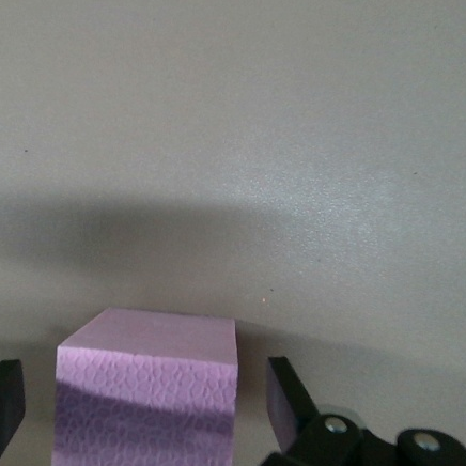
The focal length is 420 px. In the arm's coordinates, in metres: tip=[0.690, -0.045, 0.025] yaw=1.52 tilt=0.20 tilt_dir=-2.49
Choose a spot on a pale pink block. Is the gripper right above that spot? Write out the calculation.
Pale pink block: pixel (149, 388)
Spot straight below the gripper: (146, 363)
Error right in the picture ≈ 0.007 m
Error up in the picture ≈ 0.001 m
Picture right, in the arm's axes = (cos(yaw), sin(yaw)) = (cos(1.52), sin(1.52)) = (0.051, 0.999)
Picture up, in the arm's axes = (-sin(yaw), cos(yaw)) = (-0.999, 0.051)
Move = error right · picture right + error up · picture up = 0.007 · (0.051, 0.999) + 0.001 · (-0.999, 0.051) = (-0.001, 0.007) m
New position = tip + move = (0.690, -0.045) + (-0.001, 0.007) = (0.689, -0.038) m
Distance to move = √((-0.001)² + 0.007²) = 0.007 m
Lined up (within 0.02 m)? 0.007 < 0.02, so yes
